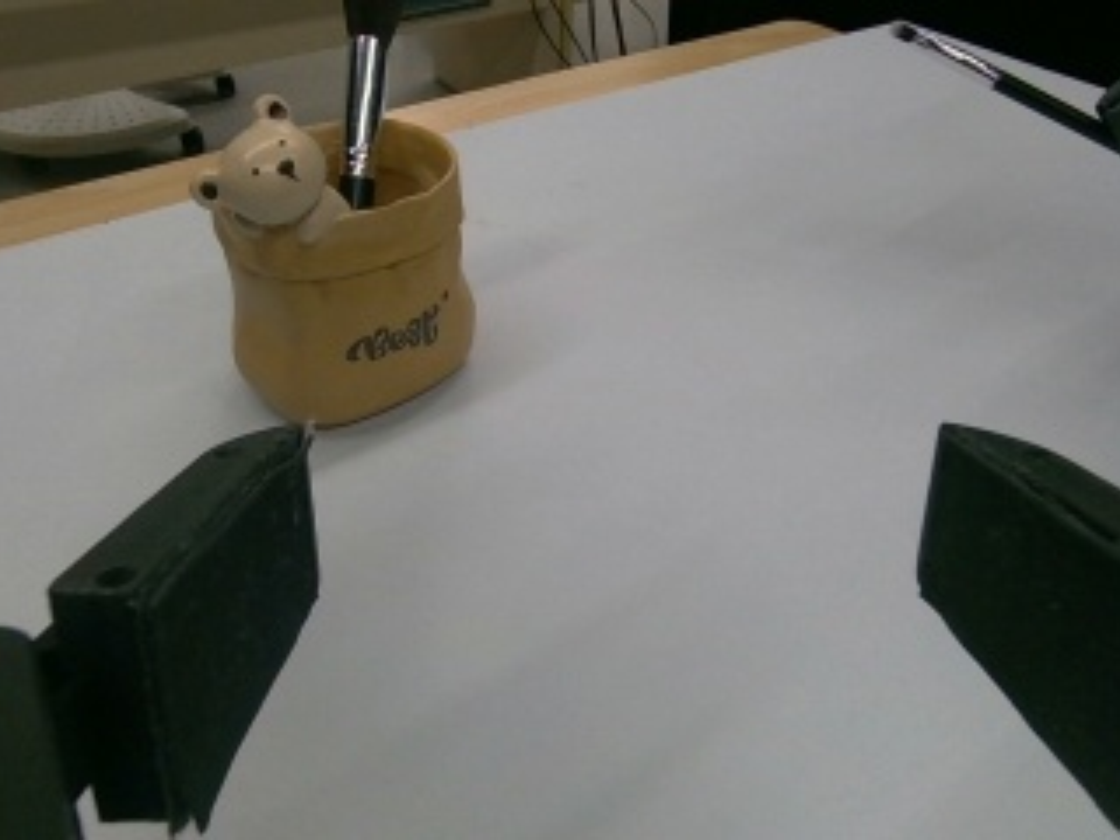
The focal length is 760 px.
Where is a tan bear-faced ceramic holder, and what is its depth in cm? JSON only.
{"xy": [355, 313], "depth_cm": 23.4}
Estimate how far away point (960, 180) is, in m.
0.41
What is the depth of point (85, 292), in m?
0.32
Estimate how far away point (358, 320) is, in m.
0.24
